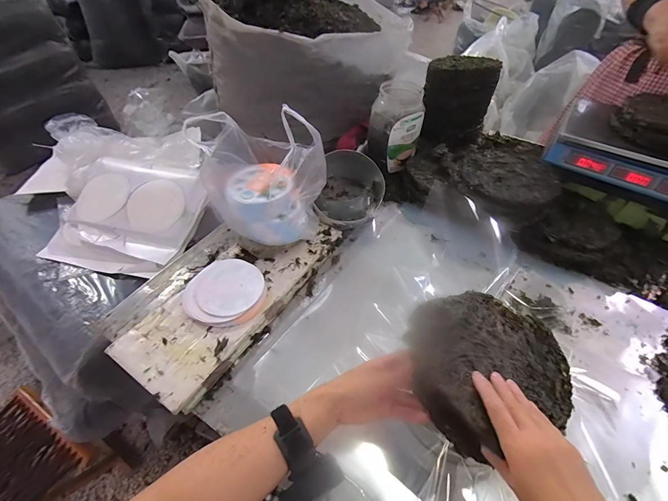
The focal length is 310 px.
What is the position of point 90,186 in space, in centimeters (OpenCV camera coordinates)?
(-69.6, -18.3, 89.9)

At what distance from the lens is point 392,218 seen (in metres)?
0.784

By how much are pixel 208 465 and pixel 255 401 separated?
0.170 m

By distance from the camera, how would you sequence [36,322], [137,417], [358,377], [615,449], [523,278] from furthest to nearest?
[137,417] → [36,322] → [523,278] → [615,449] → [358,377]

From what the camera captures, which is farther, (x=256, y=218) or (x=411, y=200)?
(x=411, y=200)

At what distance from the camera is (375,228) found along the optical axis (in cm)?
77.3

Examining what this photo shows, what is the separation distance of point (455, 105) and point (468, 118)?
0.079 meters

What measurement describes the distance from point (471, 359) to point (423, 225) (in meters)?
0.442

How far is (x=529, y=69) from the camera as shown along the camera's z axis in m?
2.015

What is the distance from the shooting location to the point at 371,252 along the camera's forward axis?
2.313ft

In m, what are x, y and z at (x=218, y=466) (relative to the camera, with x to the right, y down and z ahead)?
(-0.121, 0.227, 0.330)

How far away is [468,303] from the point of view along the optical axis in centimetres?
43.0

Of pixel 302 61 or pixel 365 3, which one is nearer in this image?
pixel 302 61

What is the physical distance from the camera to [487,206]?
675mm

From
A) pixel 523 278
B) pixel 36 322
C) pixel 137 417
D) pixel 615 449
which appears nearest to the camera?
pixel 615 449

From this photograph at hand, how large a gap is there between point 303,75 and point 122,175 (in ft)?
1.947

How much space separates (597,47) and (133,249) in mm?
2860

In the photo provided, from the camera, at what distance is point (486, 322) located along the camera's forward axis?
41.3 centimetres

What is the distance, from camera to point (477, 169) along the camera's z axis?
28.82 inches

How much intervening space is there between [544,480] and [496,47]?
236.7 cm

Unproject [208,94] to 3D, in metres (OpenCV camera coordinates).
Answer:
(-0.597, -0.738, 1.492)

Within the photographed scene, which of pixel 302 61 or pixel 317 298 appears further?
pixel 302 61

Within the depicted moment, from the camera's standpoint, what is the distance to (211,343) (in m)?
0.532
